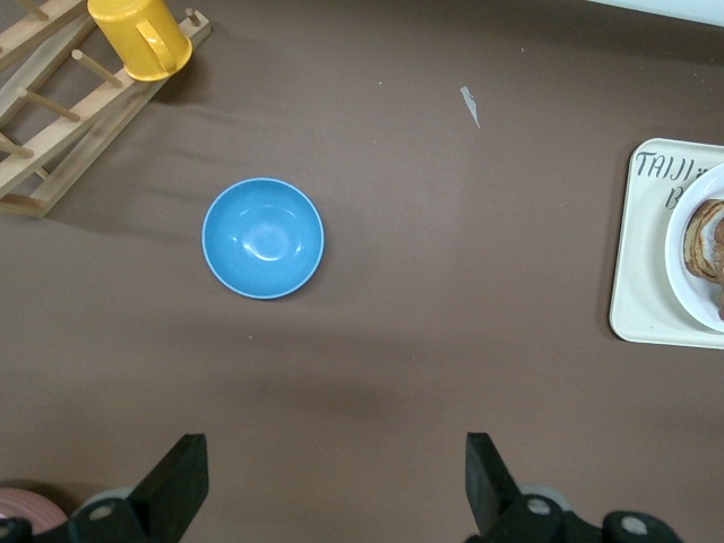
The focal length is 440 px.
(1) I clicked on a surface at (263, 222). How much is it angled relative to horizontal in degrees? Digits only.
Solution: 13
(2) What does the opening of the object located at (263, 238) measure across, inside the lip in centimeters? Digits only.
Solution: 12.0
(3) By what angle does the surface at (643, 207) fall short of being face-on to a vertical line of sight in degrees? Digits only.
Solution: 0
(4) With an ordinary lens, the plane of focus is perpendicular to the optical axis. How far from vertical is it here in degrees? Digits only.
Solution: 85
